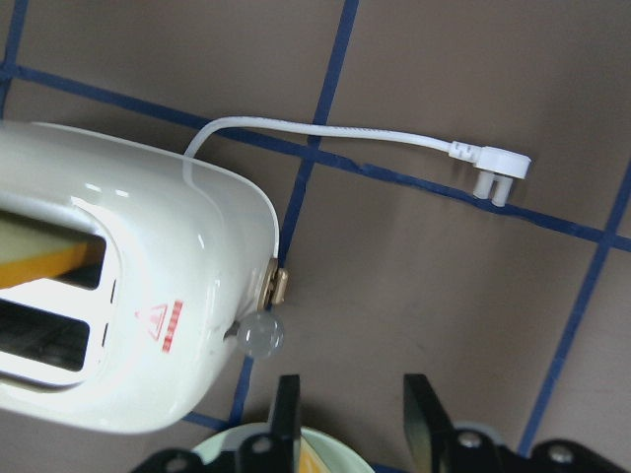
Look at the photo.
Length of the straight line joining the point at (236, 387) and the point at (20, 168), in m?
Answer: 0.246 metres
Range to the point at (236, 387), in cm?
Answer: 37.9 centimetres
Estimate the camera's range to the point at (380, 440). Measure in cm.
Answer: 38.0 centimetres
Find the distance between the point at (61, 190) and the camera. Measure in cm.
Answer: 19.6 centimetres
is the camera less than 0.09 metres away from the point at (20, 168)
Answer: No
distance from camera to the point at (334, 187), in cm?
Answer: 35.2 centimetres
